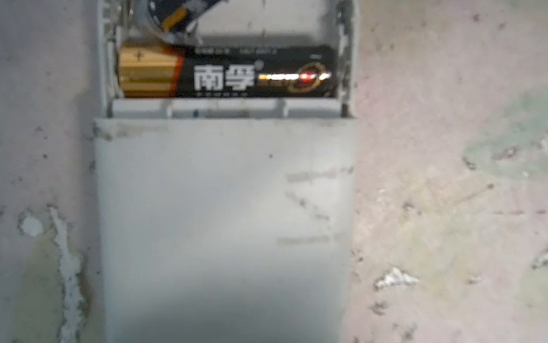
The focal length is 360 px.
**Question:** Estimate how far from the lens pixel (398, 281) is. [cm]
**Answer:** I'd estimate 9.9 centimetres.

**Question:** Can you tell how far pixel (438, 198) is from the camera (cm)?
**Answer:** Roughly 9.6 centimetres.

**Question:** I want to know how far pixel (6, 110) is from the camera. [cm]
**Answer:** Around 7.8 centimetres.

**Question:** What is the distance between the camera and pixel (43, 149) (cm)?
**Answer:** Depth: 8.1 centimetres.

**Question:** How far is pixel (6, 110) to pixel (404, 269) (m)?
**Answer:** I get 0.105 metres.

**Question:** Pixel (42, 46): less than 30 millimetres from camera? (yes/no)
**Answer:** no

